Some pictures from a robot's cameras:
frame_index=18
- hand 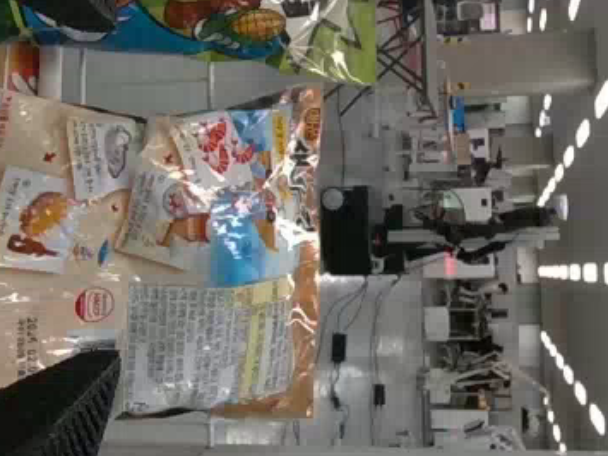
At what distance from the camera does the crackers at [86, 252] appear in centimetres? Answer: about 29.3 cm
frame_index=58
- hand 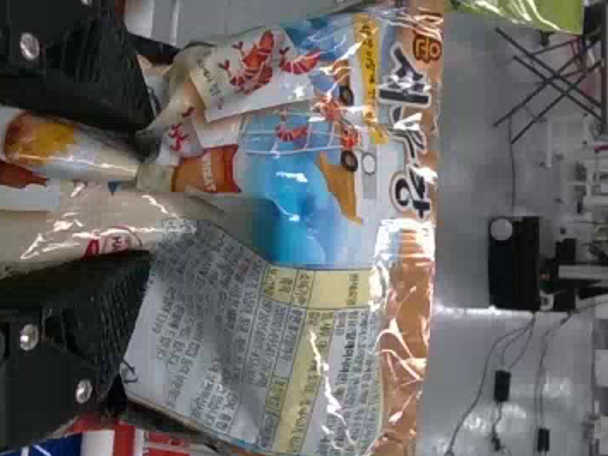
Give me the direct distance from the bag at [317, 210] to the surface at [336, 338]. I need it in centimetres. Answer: about 3.4 cm
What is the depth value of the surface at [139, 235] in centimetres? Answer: about 17.9 cm
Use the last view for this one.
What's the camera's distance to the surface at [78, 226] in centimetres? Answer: about 17.3 cm
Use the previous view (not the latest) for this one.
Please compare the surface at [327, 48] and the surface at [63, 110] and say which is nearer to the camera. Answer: the surface at [63, 110]
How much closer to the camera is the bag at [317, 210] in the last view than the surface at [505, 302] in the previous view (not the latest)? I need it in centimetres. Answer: 570.8 cm
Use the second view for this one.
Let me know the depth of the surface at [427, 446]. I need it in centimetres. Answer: about 300.7 cm
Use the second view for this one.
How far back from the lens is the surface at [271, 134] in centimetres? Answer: about 17.3 cm
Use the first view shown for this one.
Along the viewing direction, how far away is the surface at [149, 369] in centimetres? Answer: about 30.5 cm
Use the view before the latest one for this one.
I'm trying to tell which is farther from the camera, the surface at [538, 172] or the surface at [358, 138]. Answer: the surface at [538, 172]
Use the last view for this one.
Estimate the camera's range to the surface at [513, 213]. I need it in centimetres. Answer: about 402.9 cm
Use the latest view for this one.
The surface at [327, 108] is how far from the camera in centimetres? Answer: about 17.9 cm
